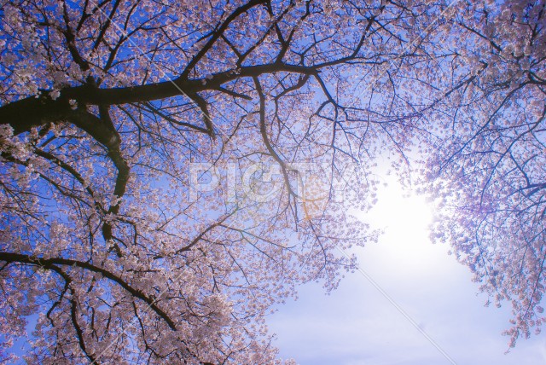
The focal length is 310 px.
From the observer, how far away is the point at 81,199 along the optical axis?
428 centimetres

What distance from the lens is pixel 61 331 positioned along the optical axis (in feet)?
19.1

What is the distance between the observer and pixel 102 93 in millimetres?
4535

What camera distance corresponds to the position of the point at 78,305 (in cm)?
530

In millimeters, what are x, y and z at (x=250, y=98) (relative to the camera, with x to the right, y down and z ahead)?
(-378, -1404, 5176)

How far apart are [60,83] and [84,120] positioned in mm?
1059

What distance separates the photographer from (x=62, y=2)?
510 centimetres

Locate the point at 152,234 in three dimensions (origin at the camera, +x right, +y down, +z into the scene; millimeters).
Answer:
(-2916, 1247, 7480)

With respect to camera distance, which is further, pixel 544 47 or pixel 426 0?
pixel 426 0

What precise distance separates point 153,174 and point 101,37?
3.79 m

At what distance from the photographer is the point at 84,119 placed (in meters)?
5.00

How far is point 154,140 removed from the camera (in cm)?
705

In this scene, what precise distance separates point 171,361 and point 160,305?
3.11 ft

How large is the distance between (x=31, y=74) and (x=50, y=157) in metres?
1.76

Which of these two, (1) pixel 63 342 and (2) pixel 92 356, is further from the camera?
(1) pixel 63 342

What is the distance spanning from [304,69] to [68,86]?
3534mm

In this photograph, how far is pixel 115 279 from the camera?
489 cm

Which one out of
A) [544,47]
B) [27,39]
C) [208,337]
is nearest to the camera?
[27,39]

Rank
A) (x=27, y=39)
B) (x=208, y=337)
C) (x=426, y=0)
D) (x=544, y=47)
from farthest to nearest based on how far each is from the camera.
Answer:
(x=208, y=337), (x=426, y=0), (x=544, y=47), (x=27, y=39)

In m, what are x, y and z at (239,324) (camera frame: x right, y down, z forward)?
(-0.85, 3.60, 7.85)

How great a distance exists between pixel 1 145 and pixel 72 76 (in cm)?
130

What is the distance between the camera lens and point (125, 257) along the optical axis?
539 cm

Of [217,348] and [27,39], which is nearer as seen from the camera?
[27,39]
